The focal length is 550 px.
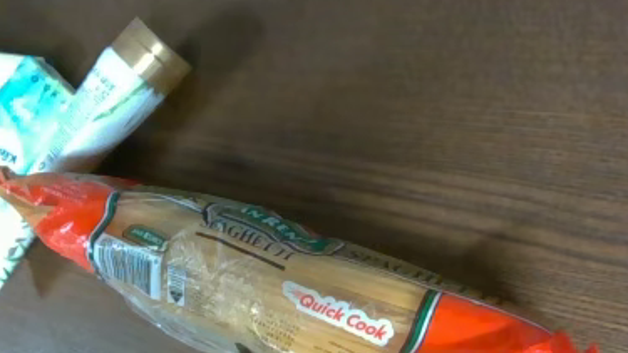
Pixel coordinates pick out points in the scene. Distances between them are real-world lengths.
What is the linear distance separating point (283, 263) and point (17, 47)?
13.88 inches

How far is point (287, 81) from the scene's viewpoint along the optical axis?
340mm

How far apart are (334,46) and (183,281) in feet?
0.552

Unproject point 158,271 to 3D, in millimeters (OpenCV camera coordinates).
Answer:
(-79, 48, 268)

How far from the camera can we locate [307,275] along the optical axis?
0.776ft

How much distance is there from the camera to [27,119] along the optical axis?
36.7cm

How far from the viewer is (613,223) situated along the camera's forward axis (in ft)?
0.829

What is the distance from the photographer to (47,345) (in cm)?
34.3

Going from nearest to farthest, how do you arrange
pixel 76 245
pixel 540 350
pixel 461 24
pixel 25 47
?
1. pixel 540 350
2. pixel 76 245
3. pixel 461 24
4. pixel 25 47

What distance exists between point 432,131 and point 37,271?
0.923 feet

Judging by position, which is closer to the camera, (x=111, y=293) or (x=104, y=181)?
(x=104, y=181)

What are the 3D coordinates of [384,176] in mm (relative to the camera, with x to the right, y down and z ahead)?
(37, 0, 298)

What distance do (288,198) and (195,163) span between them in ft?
0.238

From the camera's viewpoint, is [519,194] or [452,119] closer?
[519,194]

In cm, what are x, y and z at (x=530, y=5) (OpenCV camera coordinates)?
(11.4, -9.1, 29.9)

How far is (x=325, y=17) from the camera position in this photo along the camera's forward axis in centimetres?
34.4

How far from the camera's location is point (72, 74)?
41.5cm

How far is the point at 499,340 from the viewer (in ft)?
0.662

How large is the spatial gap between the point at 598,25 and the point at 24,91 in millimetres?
355

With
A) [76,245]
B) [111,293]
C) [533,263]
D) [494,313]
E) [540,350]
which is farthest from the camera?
[111,293]

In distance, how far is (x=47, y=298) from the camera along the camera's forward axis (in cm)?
35.5

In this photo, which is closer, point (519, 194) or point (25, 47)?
point (519, 194)

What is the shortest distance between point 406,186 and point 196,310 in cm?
12.6
